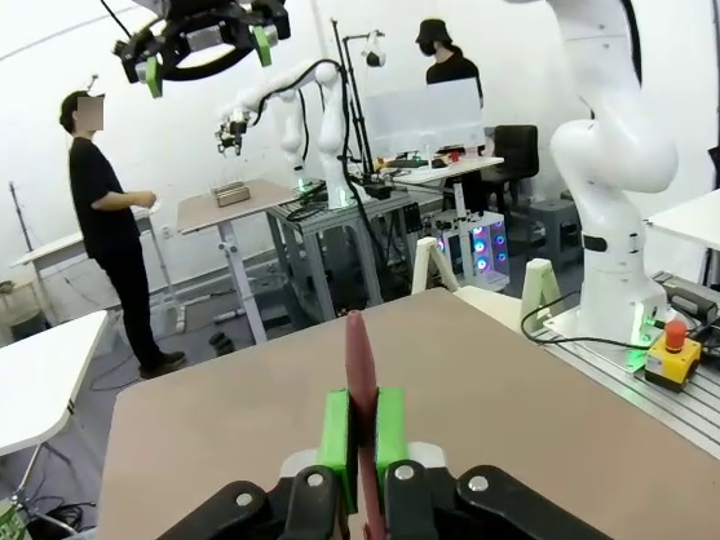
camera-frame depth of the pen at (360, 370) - 0.14 m.
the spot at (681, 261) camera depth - 2.21 m.
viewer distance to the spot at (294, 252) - 3.00 m.
